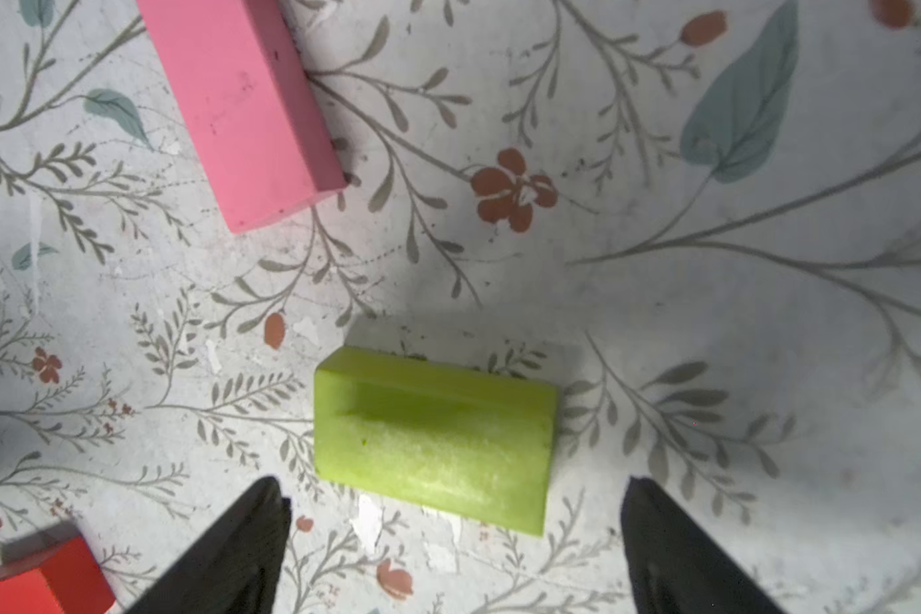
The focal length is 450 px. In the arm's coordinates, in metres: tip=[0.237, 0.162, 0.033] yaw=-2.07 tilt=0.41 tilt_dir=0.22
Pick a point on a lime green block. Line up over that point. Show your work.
Lime green block: pixel (436, 435)
Where the gripper would land: (474, 469)
Gap right in the picture ≈ -0.009 m
Gap up in the picture ≈ 0.006 m
Picture right, in the arm's axes = (cos(yaw), sin(yaw)) = (cos(-2.07), sin(-2.07)) = (-0.479, -0.878)
Picture up, in the arm's axes = (-sin(yaw), cos(yaw)) = (0.878, -0.479)
Move = gap right × picture right + gap up × picture up = -0.009 × (-0.479, -0.878) + 0.006 × (0.878, -0.479) = (0.010, 0.005) m
Goal = tip + move = (0.237, 0.162) + (0.010, 0.005) = (0.247, 0.167) m
Distance to move = √(0.010² + 0.005²) = 0.011 m
Lined up before the move (within 0.02 m)? 0.011 < 0.02, so yes
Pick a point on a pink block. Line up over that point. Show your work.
Pink block: pixel (206, 0)
Where the gripper would land: (474, 469)
Gap right in the picture ≈ -0.064 m
Gap up in the picture ≈ 0.101 m
Picture right, in the arm's axes = (cos(yaw), sin(yaw)) = (cos(-2.07), sin(-2.07)) = (-0.479, -0.878)
Picture up, in the arm's axes = (-sin(yaw), cos(yaw)) = (0.878, -0.479)
Move = gap right × picture right + gap up × picture up = -0.064 × (-0.479, -0.878) + 0.101 × (0.878, -0.479) = (0.119, 0.008) m
Goal = tip + move = (0.237, 0.162) + (0.119, 0.008) = (0.356, 0.170) m
Distance to move = √(0.119² + 0.008²) = 0.119 m
Lined up before the move (within 0.02 m)? 0.119 ≥ 0.02, so no
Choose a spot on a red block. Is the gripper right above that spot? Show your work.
Red block: pixel (37, 601)
Where the gripper would land: (474, 469)
Gap right in the picture ≈ -0.166 m
Gap up in the picture ≈ -0.082 m
Picture right, in the arm's axes = (cos(yaw), sin(yaw)) = (cos(-2.07), sin(-2.07)) = (-0.479, -0.878)
Picture up, in the arm's axes = (-sin(yaw), cos(yaw)) = (0.878, -0.479)
Move = gap right × picture right + gap up × picture up = -0.166 × (-0.479, -0.878) + (-0.082) × (0.878, -0.479) = (0.008, 0.185) m
Goal = tip + move = (0.237, 0.162) + (0.008, 0.185) = (0.245, 0.347) m
Distance to move = √(0.008² + 0.185²) = 0.185 m
Lined up (within 0.02 m)? 0.185 ≥ 0.02, so no
